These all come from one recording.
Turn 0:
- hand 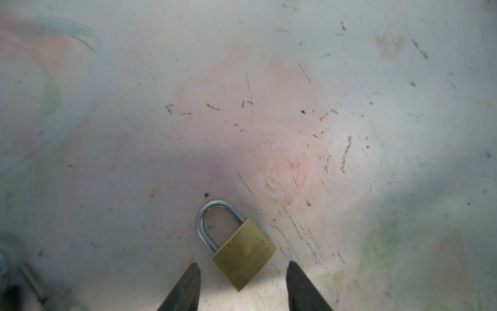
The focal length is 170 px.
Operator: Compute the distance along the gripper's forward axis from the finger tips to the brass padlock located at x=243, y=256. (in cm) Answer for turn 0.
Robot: about 1.4 cm
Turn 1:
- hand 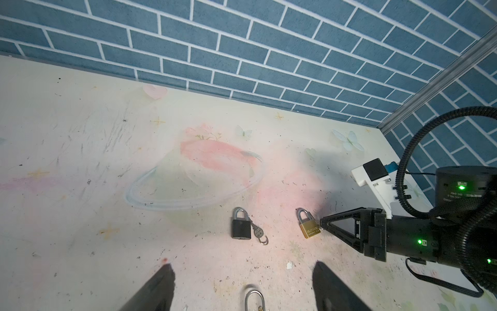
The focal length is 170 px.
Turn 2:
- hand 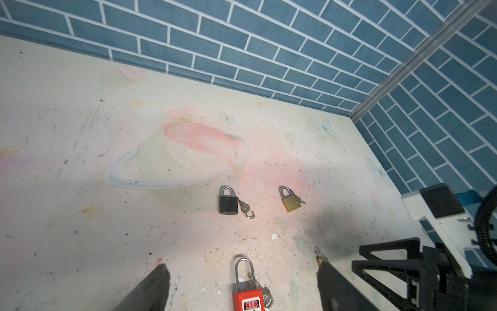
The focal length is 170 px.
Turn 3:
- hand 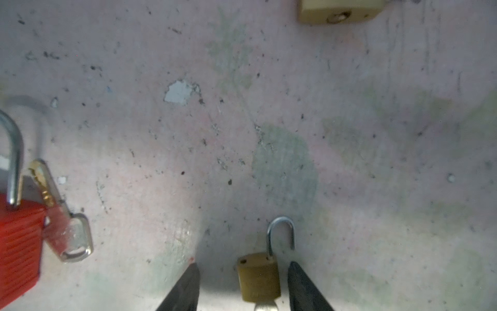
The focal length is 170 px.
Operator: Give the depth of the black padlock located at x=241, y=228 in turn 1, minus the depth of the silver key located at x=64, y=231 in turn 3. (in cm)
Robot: 20.6 cm
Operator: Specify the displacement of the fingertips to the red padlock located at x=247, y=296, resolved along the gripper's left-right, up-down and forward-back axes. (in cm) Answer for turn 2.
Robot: right 1.0 cm, down 16.5 cm, forward 8.1 cm
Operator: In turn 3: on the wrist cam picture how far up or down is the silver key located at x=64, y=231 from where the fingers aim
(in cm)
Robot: up 1.9 cm
